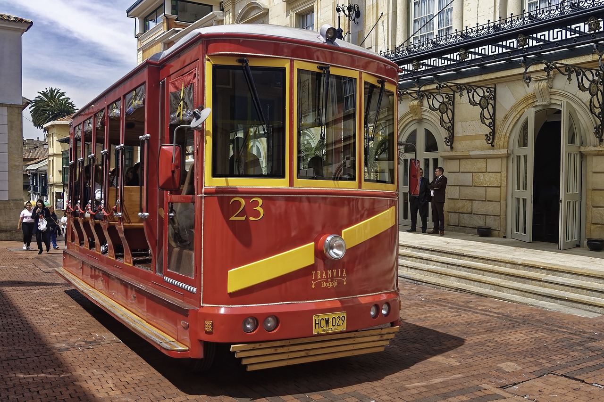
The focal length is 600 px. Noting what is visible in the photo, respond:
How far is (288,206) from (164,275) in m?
1.63

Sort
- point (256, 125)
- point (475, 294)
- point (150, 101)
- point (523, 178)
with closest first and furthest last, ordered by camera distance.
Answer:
point (256, 125) < point (150, 101) < point (475, 294) < point (523, 178)

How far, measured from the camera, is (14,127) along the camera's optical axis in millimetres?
23438

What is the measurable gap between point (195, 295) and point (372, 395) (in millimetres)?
1790

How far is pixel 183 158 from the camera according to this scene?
18.8 feet

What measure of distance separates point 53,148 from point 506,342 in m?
53.4

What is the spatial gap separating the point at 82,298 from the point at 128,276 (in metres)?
3.68

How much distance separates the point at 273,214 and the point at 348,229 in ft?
2.52

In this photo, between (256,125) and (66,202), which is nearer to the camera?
(256,125)

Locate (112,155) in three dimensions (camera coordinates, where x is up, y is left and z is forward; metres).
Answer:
(0.62, 2.55, 8.11)

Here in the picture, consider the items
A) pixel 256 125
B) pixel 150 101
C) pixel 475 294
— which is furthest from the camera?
pixel 475 294

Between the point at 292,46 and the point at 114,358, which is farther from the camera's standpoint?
the point at 114,358

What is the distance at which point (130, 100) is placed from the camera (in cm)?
702

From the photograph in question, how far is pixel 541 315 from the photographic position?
29.1 ft

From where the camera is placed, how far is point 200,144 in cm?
521

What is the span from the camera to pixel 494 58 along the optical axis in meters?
14.0

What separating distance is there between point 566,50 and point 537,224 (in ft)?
15.5

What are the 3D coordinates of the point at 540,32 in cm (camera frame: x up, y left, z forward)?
(363, -513, 1301)

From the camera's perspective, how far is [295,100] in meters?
5.34

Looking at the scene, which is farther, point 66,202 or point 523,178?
point 523,178

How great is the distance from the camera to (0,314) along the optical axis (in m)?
8.93

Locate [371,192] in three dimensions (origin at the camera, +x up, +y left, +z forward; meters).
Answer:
(0.08, -0.66, 5.79)

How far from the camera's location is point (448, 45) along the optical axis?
1409 centimetres
